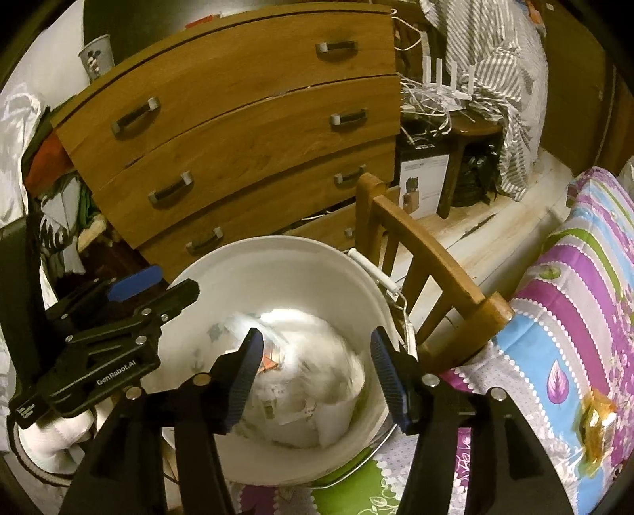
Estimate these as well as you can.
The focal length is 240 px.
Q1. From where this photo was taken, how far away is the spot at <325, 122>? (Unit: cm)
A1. 48.8 cm.

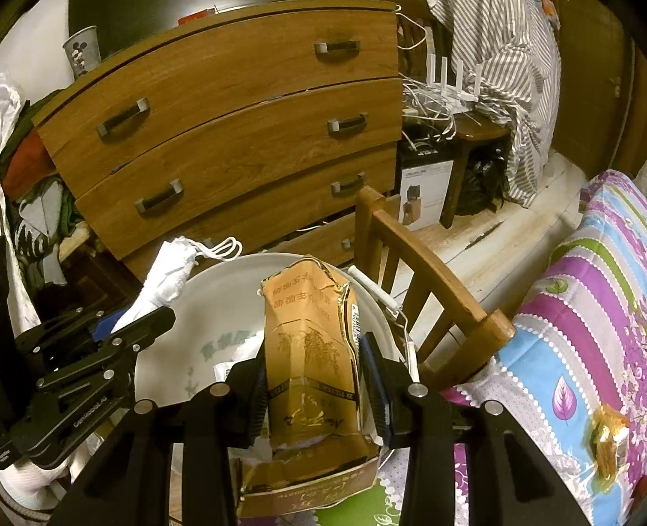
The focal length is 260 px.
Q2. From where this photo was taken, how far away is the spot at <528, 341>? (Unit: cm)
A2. 21.3 cm.

